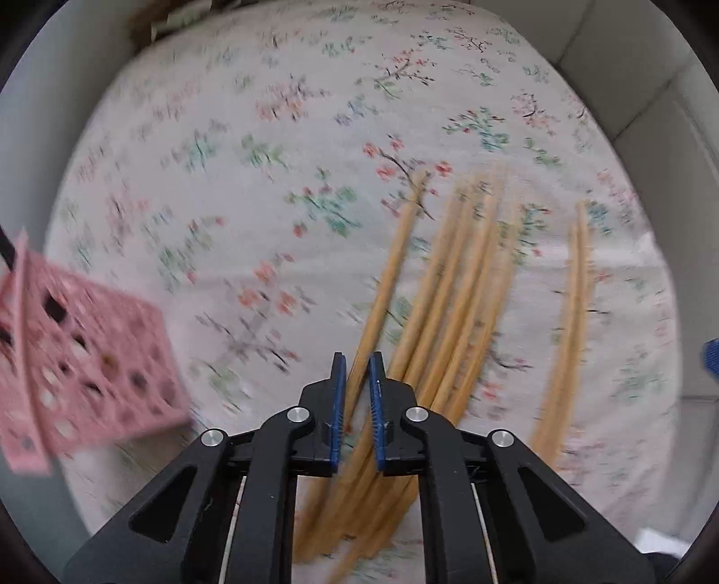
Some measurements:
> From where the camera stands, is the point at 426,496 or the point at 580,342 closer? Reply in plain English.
The nearer one is the point at 426,496.
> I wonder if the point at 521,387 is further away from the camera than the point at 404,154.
No.
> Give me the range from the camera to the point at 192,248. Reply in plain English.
It's 13.4 centimeters away.
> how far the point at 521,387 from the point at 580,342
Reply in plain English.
Looks like 5.2 centimeters.
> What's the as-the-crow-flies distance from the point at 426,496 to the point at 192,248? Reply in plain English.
I'd say 15.6 centimeters.
